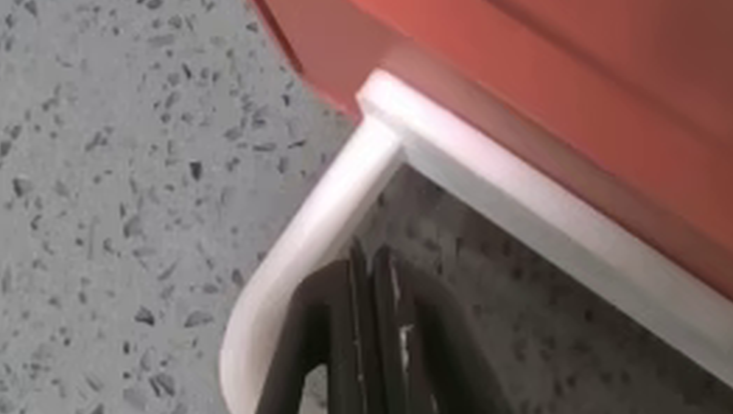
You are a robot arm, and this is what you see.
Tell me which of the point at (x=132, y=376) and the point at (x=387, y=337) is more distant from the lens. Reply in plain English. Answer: Comparing the point at (x=132, y=376) with the point at (x=387, y=337), the object at greater depth is the point at (x=132, y=376).
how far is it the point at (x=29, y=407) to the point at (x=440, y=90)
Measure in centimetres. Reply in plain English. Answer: As the crow flies, the point at (x=29, y=407) to the point at (x=440, y=90) is 11.6 cm.
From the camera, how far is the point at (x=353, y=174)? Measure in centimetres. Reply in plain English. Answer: In this image, the depth of the point at (x=353, y=174) is roughly 16.2 cm.
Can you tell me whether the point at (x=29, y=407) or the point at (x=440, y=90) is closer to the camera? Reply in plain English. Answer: Between the point at (x=29, y=407) and the point at (x=440, y=90), the lens is nearest to the point at (x=440, y=90).
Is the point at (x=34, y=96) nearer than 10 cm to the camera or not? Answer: No
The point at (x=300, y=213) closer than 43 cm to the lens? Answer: Yes
